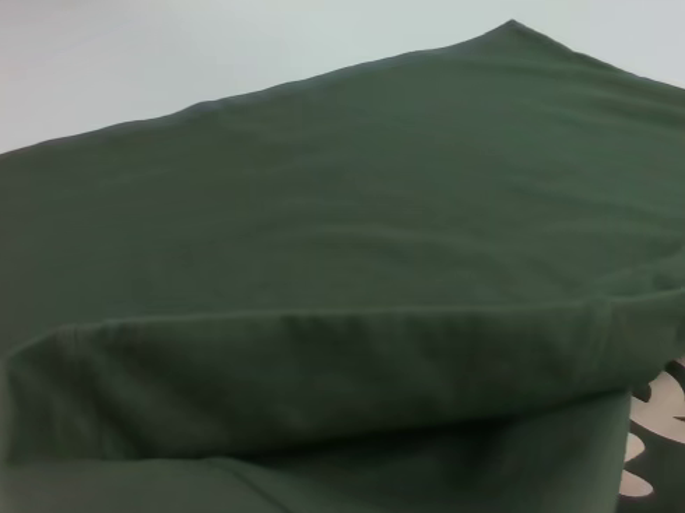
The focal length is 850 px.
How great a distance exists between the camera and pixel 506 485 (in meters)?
0.270

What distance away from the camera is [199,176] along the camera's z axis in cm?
45.3

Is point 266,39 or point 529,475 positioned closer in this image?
point 529,475

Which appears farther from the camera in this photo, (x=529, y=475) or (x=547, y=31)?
(x=547, y=31)

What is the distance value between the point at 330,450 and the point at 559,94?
0.357m

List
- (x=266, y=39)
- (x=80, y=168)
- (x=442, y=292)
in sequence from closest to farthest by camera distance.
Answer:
(x=442, y=292) → (x=80, y=168) → (x=266, y=39)

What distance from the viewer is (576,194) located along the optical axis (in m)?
0.444

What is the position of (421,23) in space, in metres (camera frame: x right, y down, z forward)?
(0.063, -0.188, 0.693)

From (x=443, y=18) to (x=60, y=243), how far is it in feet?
1.380

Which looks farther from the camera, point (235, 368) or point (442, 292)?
point (442, 292)

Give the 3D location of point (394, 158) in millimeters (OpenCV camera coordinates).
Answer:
(29, -55, 476)

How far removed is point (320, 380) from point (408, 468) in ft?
0.137

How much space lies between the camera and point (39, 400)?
268 millimetres

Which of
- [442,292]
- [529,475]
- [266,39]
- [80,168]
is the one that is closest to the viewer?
[529,475]

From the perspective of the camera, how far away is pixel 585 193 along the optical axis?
44.6 centimetres

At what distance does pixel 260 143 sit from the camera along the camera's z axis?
49.1 cm

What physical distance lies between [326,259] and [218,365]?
0.124 m

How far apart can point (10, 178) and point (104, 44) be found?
220 mm

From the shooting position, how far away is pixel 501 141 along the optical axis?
49.9 cm

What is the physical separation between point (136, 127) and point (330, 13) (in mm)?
266

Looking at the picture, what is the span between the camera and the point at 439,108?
0.540 m

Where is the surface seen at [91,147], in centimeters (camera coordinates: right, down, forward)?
(-14.3, -6.2, 48.1)

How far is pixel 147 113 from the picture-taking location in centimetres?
52.5
